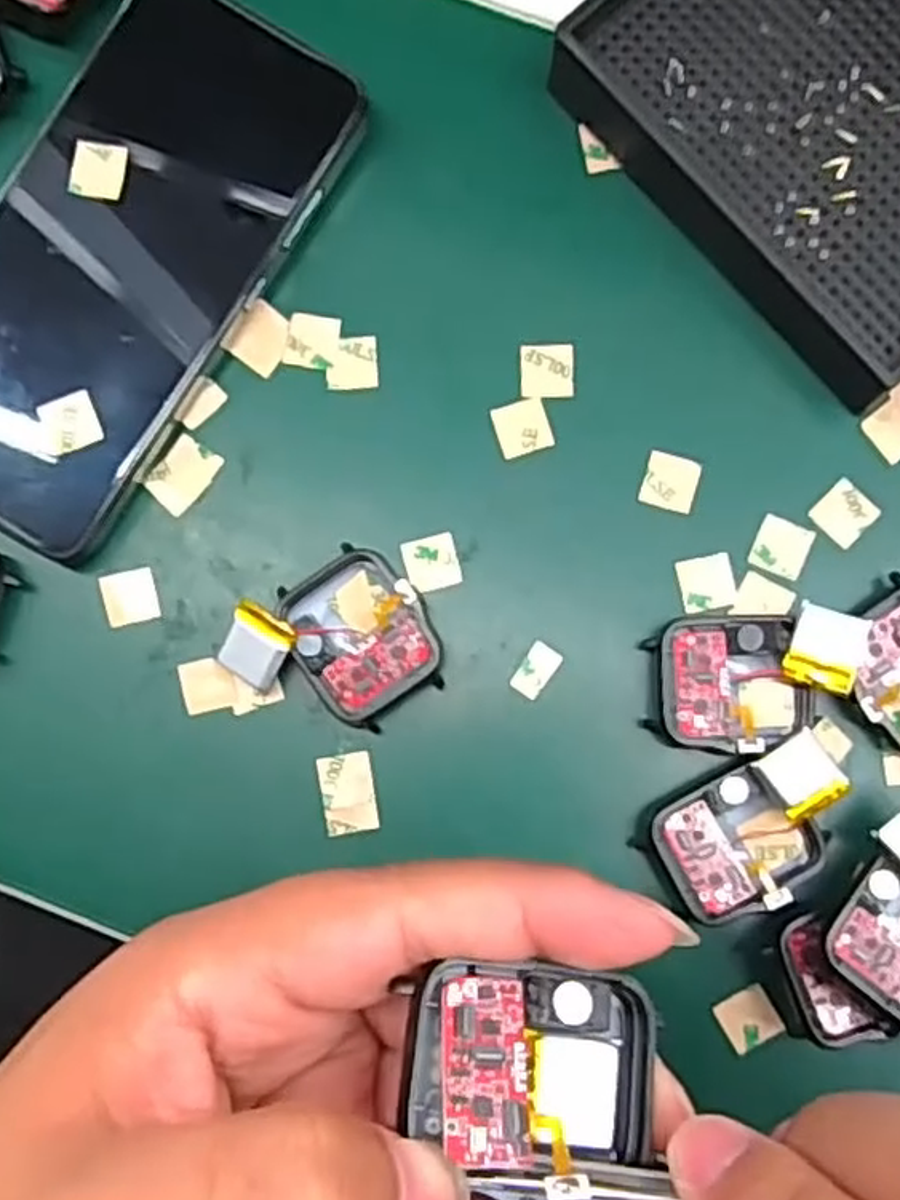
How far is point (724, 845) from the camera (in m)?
0.275
